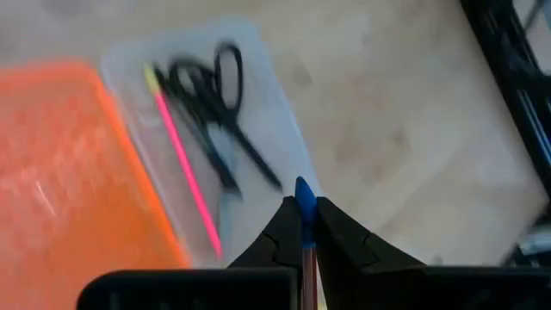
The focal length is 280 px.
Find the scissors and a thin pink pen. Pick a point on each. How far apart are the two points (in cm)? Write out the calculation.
Scissors: at (201, 107), depth ≈ 25.6 cm
Thin pink pen: at (151, 81), depth ≈ 25.0 cm
Difference across the image ≈ 4.9 cm
Depth difference = 25.6 − 25.0 = 0.6 cm
Distance = √(difference across the image² + depth difference²) = √(4.9² + 0.6²) = 4.9 cm
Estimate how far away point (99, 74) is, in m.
0.238
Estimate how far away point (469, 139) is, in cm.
40.1
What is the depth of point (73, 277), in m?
0.224
